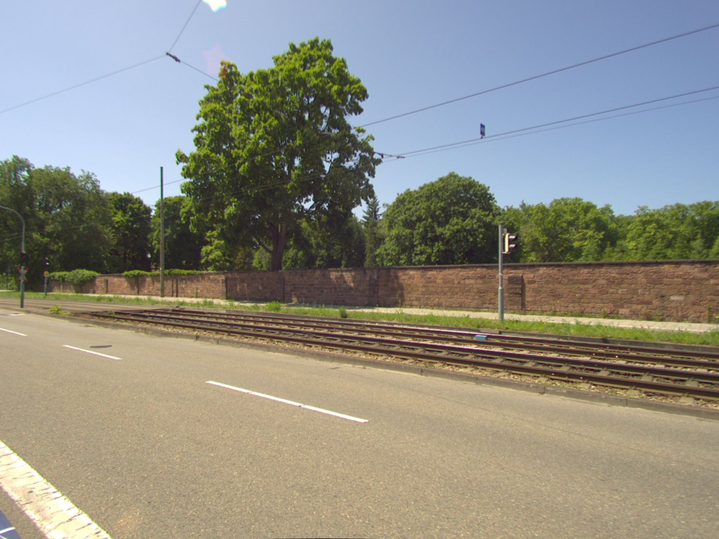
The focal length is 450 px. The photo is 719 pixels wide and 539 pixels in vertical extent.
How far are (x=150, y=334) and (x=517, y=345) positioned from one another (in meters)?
10.9

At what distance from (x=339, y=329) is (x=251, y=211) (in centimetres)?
1087

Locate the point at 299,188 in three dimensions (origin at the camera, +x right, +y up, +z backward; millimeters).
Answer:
(-3744, 4851, -27432)

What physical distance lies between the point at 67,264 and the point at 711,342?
6642cm

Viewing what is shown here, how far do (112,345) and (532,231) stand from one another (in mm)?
77561

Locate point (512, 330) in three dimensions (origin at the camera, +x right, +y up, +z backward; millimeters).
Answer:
(4599, -1796, -13941)

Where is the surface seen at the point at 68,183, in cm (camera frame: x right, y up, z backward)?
(-4036, 1160, -5934)

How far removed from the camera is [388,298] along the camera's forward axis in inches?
921

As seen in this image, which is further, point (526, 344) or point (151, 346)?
point (526, 344)

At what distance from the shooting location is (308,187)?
97.6 ft

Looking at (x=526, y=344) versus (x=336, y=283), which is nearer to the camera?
(x=526, y=344)

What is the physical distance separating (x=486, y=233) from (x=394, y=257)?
13.0m

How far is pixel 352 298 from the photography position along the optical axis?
980 inches

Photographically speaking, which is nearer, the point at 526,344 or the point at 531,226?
the point at 526,344

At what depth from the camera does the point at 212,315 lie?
22.9 m

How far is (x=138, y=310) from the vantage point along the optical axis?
26526mm

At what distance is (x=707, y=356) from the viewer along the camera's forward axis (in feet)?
34.0

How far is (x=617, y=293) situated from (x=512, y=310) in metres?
3.84

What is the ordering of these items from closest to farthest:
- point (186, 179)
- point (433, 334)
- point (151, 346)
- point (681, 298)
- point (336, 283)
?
point (151, 346), point (433, 334), point (681, 298), point (336, 283), point (186, 179)

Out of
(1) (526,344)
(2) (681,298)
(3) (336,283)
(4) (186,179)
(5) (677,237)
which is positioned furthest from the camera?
(5) (677,237)

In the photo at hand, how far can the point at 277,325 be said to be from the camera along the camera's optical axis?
54.2 ft

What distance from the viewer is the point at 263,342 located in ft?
40.7

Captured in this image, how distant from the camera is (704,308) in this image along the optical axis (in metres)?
15.9
